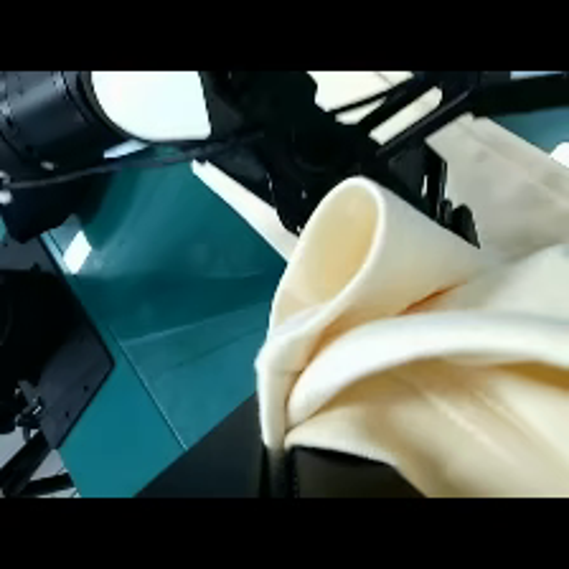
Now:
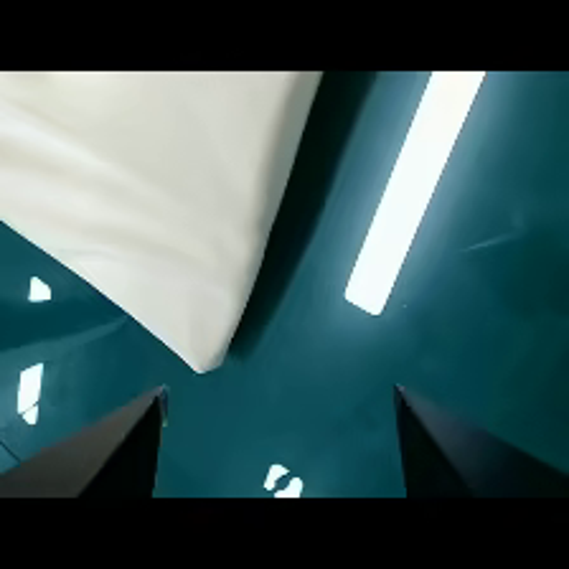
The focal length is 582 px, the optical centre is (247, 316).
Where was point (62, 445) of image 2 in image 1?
on the gripper
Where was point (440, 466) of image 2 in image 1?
on the gripper
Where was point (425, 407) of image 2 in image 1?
on the gripper
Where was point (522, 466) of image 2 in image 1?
on the gripper
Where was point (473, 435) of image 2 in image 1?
on the gripper
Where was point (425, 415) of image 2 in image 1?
on the gripper
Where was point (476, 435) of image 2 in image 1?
on the gripper
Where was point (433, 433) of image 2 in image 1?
on the gripper
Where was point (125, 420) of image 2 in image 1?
on the gripper
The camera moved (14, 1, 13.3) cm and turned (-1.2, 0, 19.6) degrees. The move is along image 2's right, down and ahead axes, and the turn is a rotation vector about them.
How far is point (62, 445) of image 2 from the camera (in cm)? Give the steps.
Match in image 1: it moves with the camera, so can't triangulate
Depth ≈ 12.8 cm
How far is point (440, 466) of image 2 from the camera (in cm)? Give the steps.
Match in image 1: it moves with the camera, so can't triangulate
Depth ≈ 12.8 cm
